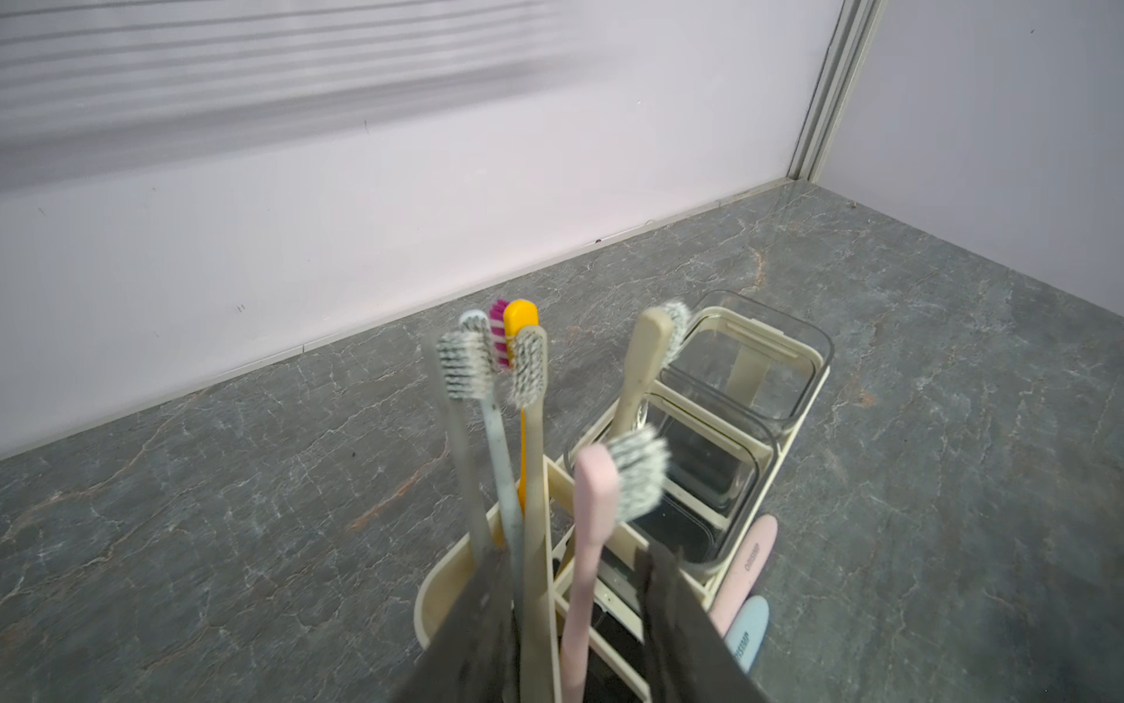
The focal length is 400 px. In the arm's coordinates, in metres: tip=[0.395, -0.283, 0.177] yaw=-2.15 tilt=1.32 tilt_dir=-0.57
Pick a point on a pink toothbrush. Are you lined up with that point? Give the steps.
Pink toothbrush: pixel (592, 488)
Where the gripper would land if it went straight down: (567, 570)
Gap right in the picture ≈ 0.005 m
Gap up in the picture ≈ 0.000 m
Picture right, in the arm's axes = (cos(yaw), sin(yaw)) = (cos(-2.15), sin(-2.15)) = (-0.547, -0.837)
Picture up, in the arm's axes = (-sin(yaw), cos(yaw)) = (0.837, -0.547)
Move = gap right × picture right + gap up × picture up = 0.005 × (-0.547, -0.837) + 0.000 × (0.837, -0.547) = (-0.003, -0.004) m
New position = tip + move = (0.395, -0.283) + (-0.003, -0.004) = (0.392, -0.287) m
Length of the move = √((-0.003)² + (-0.004)²) = 0.005 m
Lined up (within 0.02 m)? 0.005 < 0.02, so yes
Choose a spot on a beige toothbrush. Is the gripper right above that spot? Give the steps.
Beige toothbrush: pixel (535, 517)
Where the gripper would land if it went straight down: (567, 570)
Gap right in the picture ≈ -0.013 m
Gap up in the picture ≈ 0.031 m
Picture right, in the arm's axes = (cos(yaw), sin(yaw)) = (cos(-2.15), sin(-2.15)) = (-0.547, -0.837)
Picture up, in the arm's axes = (-sin(yaw), cos(yaw)) = (0.837, -0.547)
Move = gap right × picture right + gap up × picture up = -0.013 × (-0.547, -0.837) + 0.031 × (0.837, -0.547) = (0.033, -0.006) m
New position = tip + move = (0.395, -0.283) + (0.033, -0.006) = (0.428, -0.289) m
Length of the move = √(0.033² + (-0.006)²) = 0.034 m
Lined up (within 0.02 m)? 0.034 ≥ 0.02, so no
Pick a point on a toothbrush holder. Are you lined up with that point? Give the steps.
Toothbrush holder: pixel (434, 599)
Where the gripper would land if it went straight down: (567, 570)
Gap right in the picture ≈ -0.048 m
Gap up in the picture ≈ 0.010 m, after correcting for the viewing angle (in raw pixels, the point is below the landing spot)
Picture right, in the arm's axes = (cos(yaw), sin(yaw)) = (cos(-2.15), sin(-2.15)) = (-0.547, -0.837)
Picture up, in the arm's axes = (-sin(yaw), cos(yaw)) = (0.837, -0.547)
Move = gap right × picture right + gap up × picture up = -0.048 × (-0.547, -0.837) + 0.010 × (0.837, -0.547) = (0.035, 0.035) m
New position = tip + move = (0.395, -0.283) + (0.035, 0.035) = (0.430, -0.248) m
Length of the move = √(0.035² + 0.035²) = 0.049 m
Lined up (within 0.02 m)? 0.049 ≥ 0.02, so no
